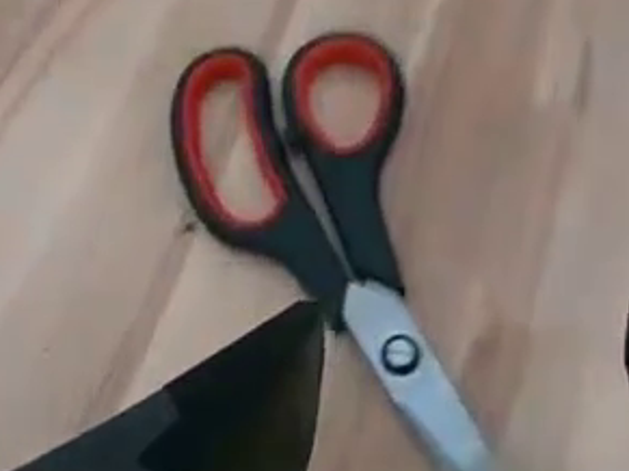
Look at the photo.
Q: What's the z-distance of the point at (20, 303) from the camera?
A: 21.7 cm
Q: Of the point at (27, 20) and the point at (368, 407), which is a longer way from the camera?
A: The point at (27, 20)
Q: need distance the point at (20, 303) to the point at (295, 102)
A: 10.0 cm
Q: What is the distance between the camera and the point at (87, 236)?
A: 22.2 cm
Q: distance from the point at (27, 20) to the point at (584, 236)?
A: 20.5 cm
